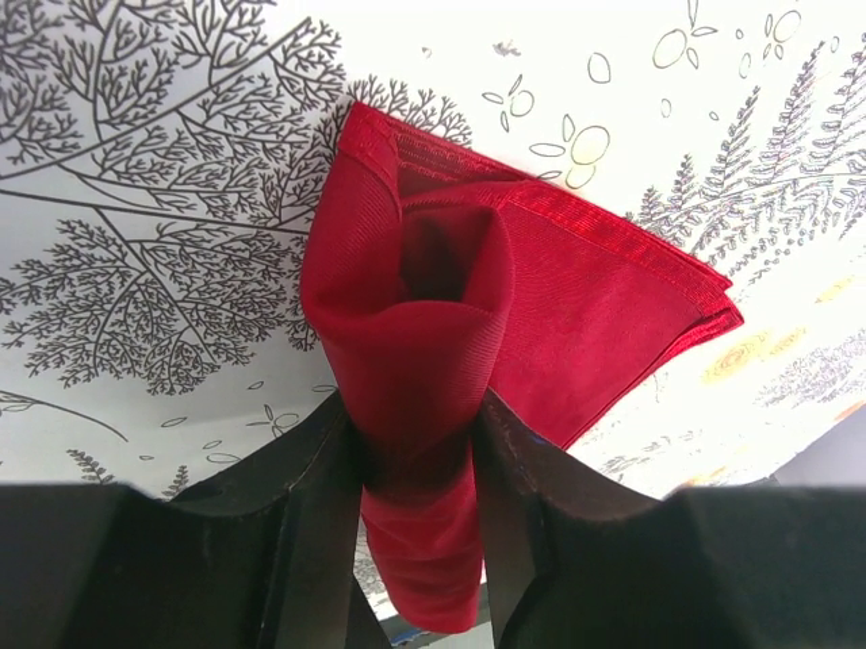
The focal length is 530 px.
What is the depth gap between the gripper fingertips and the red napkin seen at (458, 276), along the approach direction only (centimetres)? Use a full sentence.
Counting only the direction the gripper points, the red napkin seen at (458, 276) is ahead of the jaw tips by 0.5cm.
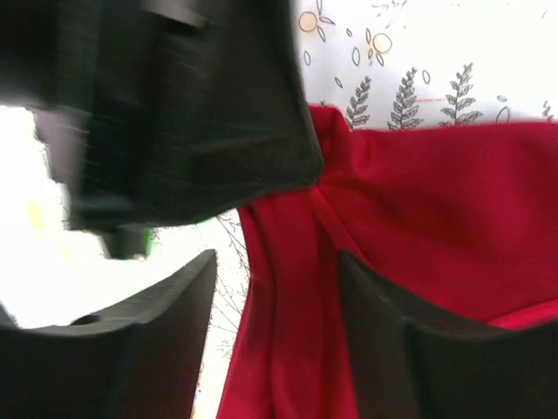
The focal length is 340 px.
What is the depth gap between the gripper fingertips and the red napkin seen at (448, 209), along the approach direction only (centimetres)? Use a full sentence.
Counting only the direction the gripper points, the red napkin seen at (448, 209) is ahead of the jaw tips by 0.5cm.
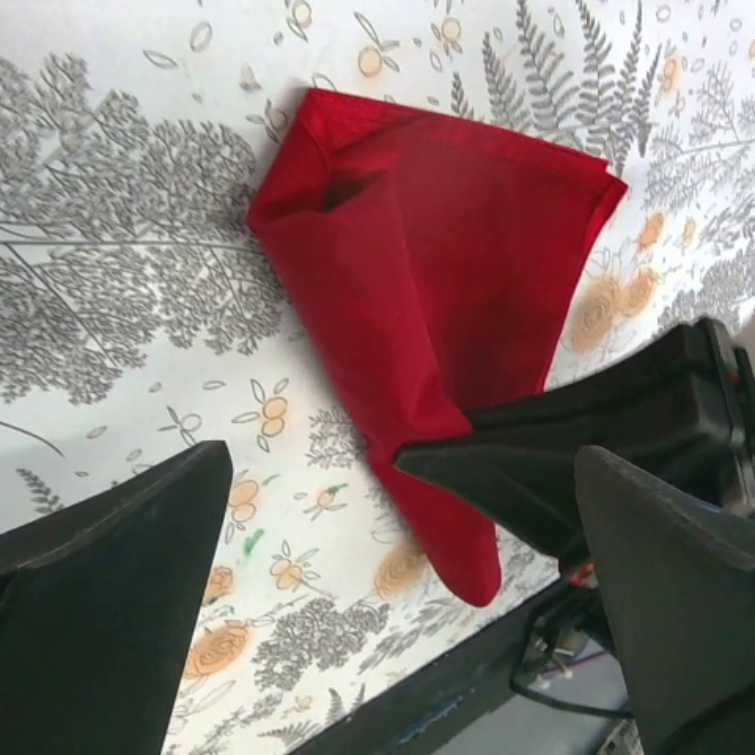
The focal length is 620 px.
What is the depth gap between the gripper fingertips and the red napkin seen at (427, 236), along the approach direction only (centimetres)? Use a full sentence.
Counting only the direction the gripper points, the red napkin seen at (427, 236) is ahead of the jaw tips by 10.9cm.
